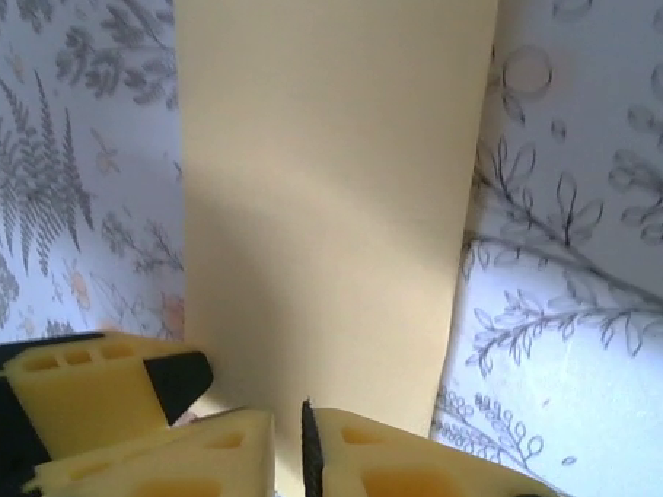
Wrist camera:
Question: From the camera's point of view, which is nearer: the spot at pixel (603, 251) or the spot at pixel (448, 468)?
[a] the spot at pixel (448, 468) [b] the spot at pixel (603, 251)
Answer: a

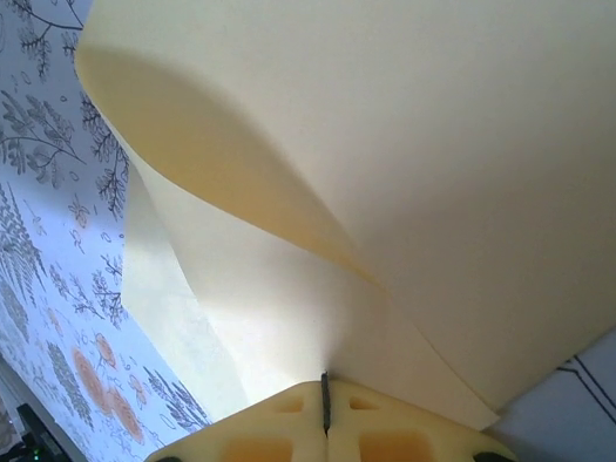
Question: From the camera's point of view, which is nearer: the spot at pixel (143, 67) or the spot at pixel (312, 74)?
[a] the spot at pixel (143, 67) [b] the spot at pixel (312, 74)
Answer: b

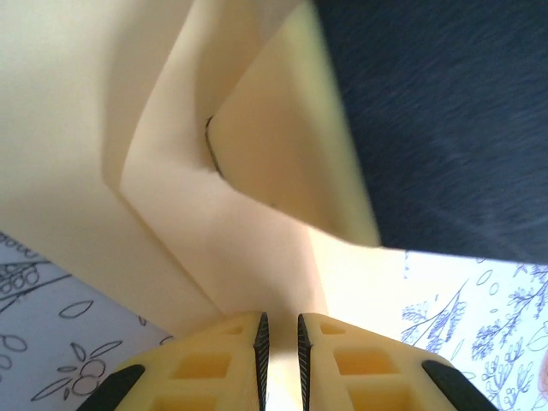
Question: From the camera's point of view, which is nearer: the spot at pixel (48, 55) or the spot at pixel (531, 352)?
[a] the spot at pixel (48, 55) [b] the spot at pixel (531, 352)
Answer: a

